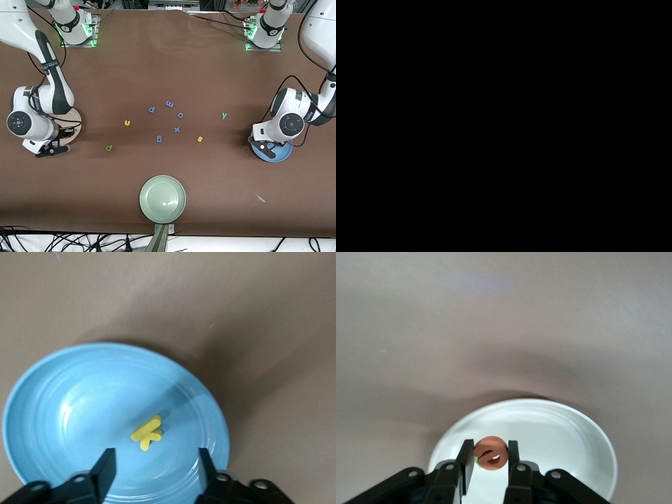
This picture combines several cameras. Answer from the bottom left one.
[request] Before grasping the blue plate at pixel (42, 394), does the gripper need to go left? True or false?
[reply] True
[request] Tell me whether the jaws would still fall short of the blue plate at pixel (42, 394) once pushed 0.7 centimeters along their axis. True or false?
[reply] True
